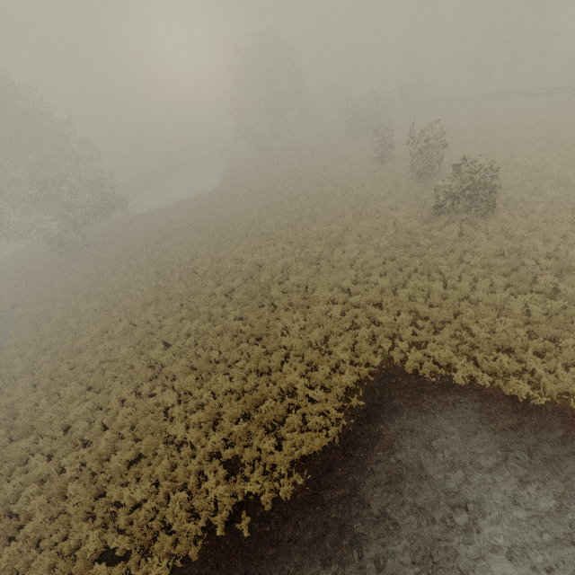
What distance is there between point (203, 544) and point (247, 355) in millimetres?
5870

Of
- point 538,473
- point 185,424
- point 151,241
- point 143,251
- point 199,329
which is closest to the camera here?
point 538,473

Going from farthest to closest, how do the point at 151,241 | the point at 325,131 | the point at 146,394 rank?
the point at 325,131, the point at 151,241, the point at 146,394

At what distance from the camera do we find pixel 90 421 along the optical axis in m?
12.2

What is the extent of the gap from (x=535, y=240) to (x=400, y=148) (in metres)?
20.1

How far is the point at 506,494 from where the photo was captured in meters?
6.74

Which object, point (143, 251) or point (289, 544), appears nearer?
point (289, 544)

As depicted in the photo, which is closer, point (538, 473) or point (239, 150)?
point (538, 473)

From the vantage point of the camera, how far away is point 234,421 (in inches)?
385

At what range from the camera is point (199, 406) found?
438 inches

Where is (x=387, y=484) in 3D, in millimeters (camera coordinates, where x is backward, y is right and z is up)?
(-7512, 2617, -5153)

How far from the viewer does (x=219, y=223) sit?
1035 inches

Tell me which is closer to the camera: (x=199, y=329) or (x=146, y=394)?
(x=146, y=394)

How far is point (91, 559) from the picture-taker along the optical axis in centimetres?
786

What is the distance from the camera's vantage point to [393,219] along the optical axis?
56.5ft

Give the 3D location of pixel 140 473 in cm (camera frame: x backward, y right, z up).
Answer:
(-909, -465, -590)

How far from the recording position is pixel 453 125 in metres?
28.1

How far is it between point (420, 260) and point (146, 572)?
14488mm

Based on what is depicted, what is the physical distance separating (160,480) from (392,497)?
6824 millimetres

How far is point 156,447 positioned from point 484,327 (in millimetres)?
12203

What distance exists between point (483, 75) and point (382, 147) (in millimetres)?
28813

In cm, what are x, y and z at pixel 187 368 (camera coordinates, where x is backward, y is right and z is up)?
(-1281, -446, -362)
